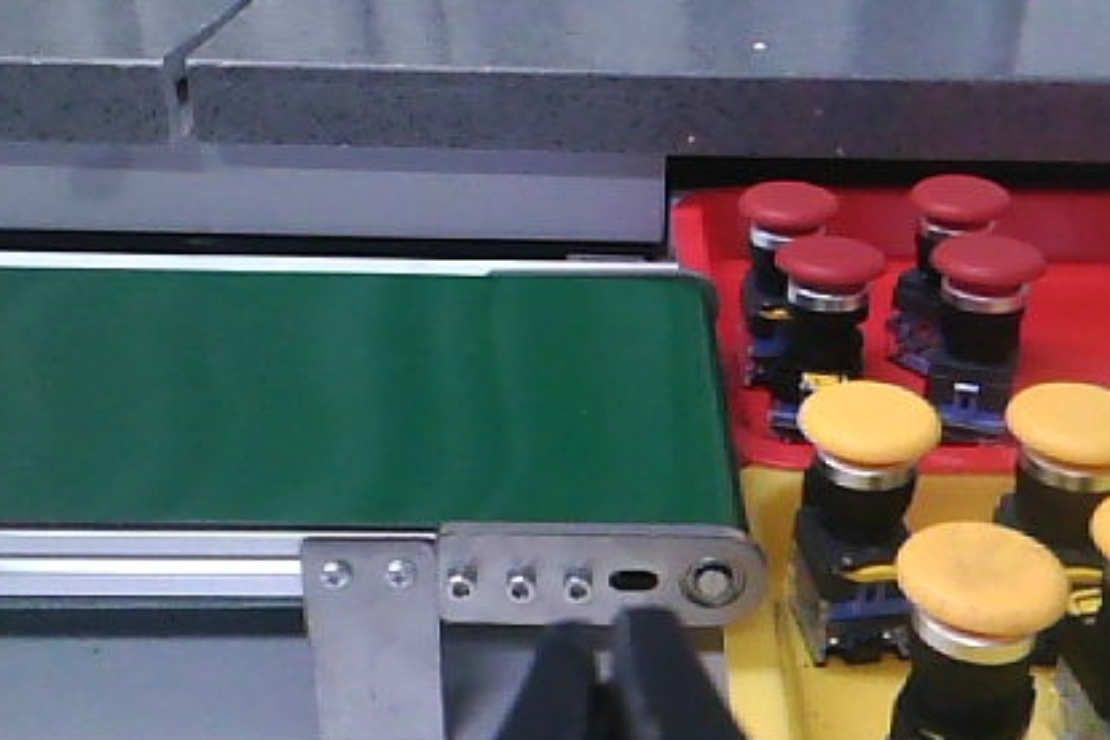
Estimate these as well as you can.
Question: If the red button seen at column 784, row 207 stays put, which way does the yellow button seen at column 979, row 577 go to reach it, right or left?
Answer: left

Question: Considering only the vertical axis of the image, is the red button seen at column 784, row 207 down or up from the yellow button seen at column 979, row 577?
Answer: up

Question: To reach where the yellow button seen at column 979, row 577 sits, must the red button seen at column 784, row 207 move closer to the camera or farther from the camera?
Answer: closer

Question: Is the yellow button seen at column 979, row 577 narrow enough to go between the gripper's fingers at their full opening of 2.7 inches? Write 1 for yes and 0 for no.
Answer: 1

